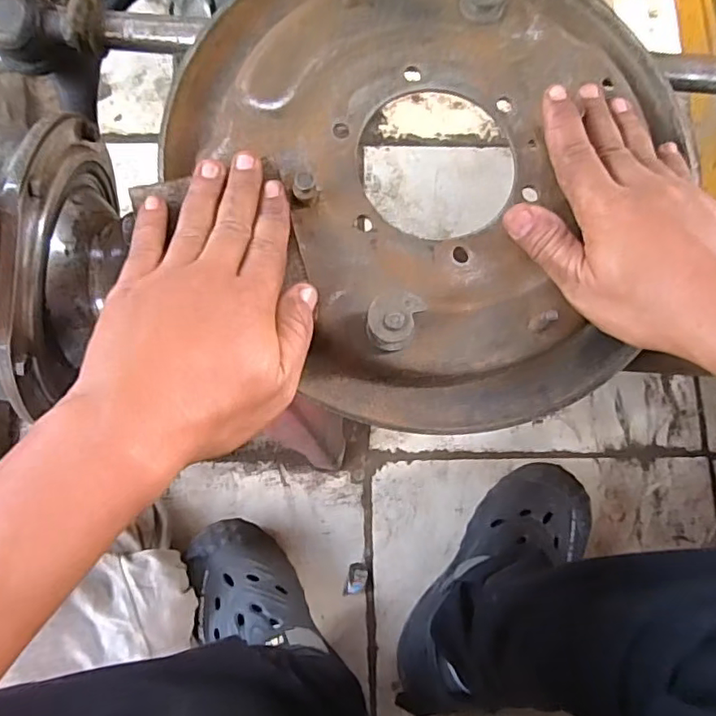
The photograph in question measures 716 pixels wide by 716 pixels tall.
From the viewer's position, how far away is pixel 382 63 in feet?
1.12

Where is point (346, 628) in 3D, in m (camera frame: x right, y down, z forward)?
(-0.013, 0.296, 0.598)

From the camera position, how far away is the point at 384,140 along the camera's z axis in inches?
29.75

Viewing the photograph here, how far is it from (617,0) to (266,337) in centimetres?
82.2

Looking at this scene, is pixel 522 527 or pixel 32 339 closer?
pixel 32 339

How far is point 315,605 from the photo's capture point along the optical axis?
60.3cm

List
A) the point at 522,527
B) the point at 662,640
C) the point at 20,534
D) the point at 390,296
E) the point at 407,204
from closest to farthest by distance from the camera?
the point at 20,534, the point at 390,296, the point at 662,640, the point at 522,527, the point at 407,204

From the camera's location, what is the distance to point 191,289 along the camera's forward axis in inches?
10.13

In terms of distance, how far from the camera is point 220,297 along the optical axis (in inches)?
10.16

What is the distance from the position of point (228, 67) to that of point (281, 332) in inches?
7.00

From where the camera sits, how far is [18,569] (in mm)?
190

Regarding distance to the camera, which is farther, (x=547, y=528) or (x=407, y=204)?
(x=407, y=204)

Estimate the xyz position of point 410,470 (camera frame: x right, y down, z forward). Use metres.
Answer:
(0.059, 0.133, 0.650)

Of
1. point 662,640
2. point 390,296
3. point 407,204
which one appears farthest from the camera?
point 407,204

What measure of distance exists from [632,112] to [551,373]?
160 mm

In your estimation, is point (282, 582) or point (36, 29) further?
point (282, 582)

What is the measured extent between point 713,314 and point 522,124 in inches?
6.11

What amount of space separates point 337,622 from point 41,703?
0.39 meters

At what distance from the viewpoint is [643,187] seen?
294mm

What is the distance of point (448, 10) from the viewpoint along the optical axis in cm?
35.1

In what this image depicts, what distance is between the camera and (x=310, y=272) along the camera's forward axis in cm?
31.0

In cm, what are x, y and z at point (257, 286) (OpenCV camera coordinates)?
(-4.9, -3.3, 27.2)

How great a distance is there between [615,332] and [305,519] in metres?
0.43
